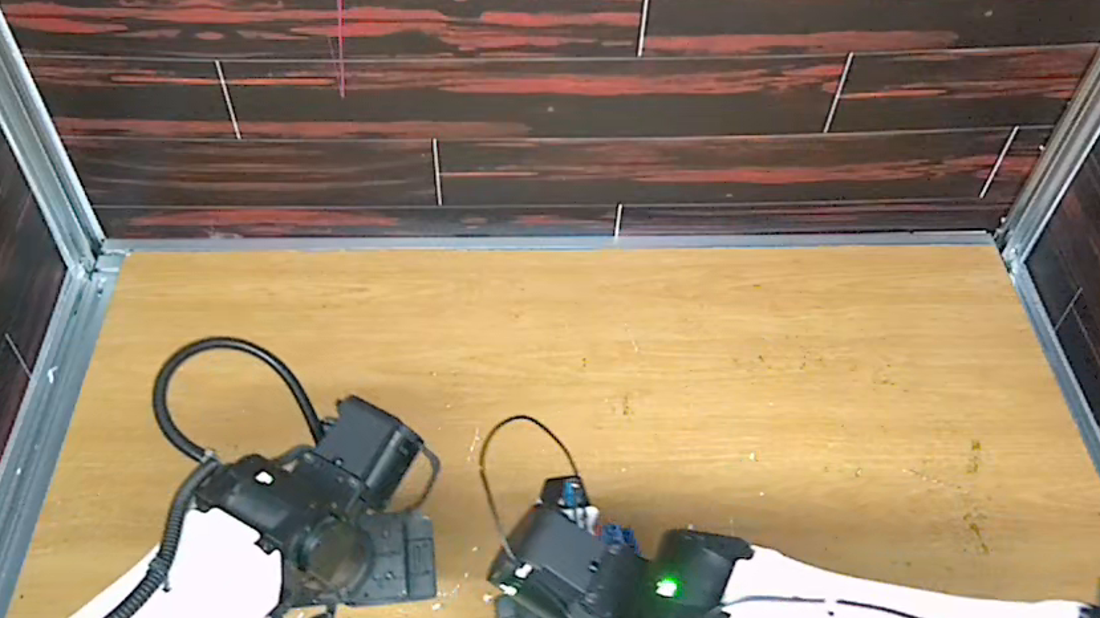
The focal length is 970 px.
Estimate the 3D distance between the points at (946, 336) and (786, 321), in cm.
18.4
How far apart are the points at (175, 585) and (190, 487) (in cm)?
7.3
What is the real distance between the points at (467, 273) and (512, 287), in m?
0.061
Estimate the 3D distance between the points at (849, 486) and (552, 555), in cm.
52.1
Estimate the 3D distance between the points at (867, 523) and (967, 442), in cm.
16.2
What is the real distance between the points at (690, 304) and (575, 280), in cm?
14.2
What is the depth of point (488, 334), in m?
1.159
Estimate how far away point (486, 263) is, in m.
1.216
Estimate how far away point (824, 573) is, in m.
0.537
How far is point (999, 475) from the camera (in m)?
1.017
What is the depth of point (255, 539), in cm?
55.1
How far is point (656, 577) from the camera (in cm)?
58.0
